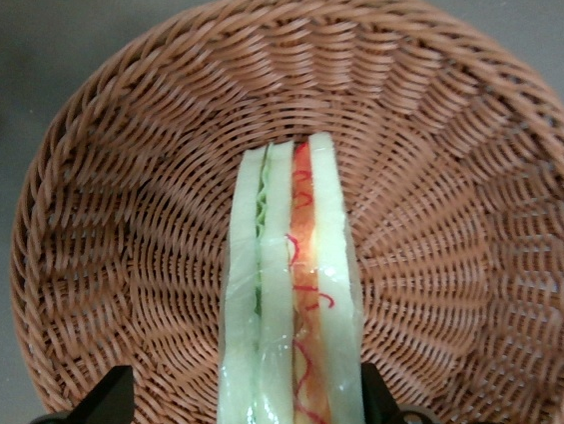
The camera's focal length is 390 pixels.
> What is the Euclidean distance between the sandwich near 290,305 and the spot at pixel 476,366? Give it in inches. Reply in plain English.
The distance separating the sandwich near 290,305 and the spot at pixel 476,366 is roughly 6.0 inches.
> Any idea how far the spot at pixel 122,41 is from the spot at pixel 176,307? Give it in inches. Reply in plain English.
The spot at pixel 122,41 and the spot at pixel 176,307 are 6.2 inches apart.
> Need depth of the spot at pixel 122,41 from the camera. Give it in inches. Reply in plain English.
The spot at pixel 122,41 has a depth from the camera of 8.9 inches.
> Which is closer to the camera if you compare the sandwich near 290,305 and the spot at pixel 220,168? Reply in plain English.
Comparing the sandwich near 290,305 and the spot at pixel 220,168, the smaller distance from the camera belongs to the sandwich near 290,305.
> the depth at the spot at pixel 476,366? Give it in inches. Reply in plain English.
The photo places the spot at pixel 476,366 at a depth of 8.8 inches.
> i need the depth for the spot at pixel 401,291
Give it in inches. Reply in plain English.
In this image, the depth of the spot at pixel 401,291 is roughly 8.8 inches.
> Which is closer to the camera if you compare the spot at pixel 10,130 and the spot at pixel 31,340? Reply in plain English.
Looking at the spot at pixel 10,130 and the spot at pixel 31,340, what sits nearer the lens is the spot at pixel 31,340.
